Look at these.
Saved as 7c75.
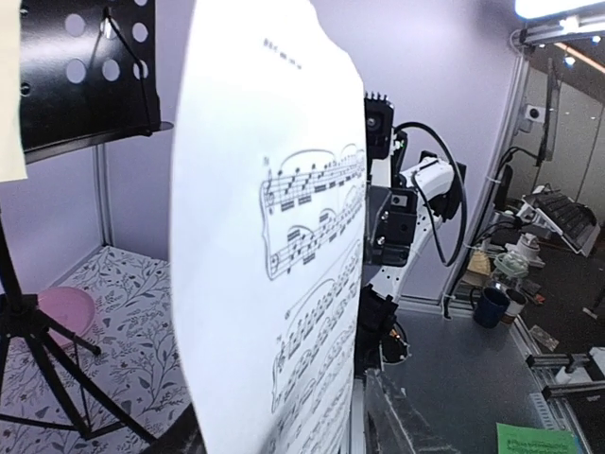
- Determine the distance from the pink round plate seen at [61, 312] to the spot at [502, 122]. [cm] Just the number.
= 110.2
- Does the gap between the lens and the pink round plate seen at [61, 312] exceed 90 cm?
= No.
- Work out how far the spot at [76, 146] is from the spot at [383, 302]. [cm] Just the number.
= 54.2
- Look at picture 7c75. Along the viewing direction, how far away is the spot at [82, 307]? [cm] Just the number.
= 59.6
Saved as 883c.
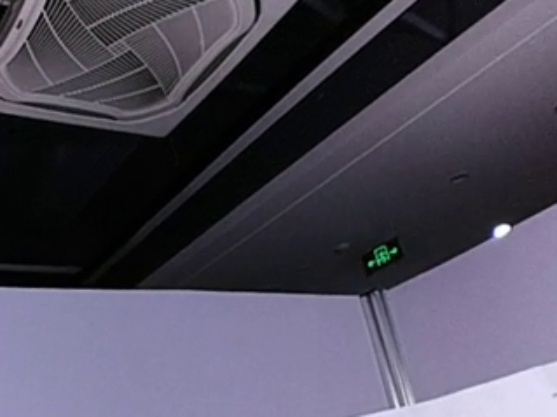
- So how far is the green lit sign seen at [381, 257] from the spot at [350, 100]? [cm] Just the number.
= 159.9
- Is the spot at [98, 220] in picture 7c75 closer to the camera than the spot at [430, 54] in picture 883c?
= Yes.
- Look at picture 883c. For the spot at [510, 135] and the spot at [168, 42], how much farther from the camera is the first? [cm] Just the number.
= 104.7
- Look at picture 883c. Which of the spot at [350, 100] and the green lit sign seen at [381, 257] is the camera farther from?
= green lit sign seen at [381, 257]
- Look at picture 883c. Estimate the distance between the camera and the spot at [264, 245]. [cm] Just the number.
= 360.8
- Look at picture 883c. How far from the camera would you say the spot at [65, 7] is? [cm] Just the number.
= 167.8
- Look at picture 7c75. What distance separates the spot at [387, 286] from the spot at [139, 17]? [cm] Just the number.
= 57.3
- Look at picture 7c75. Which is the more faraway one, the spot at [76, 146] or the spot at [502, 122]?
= spot at [502, 122]
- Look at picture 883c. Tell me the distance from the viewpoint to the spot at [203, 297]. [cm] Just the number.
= 69.0
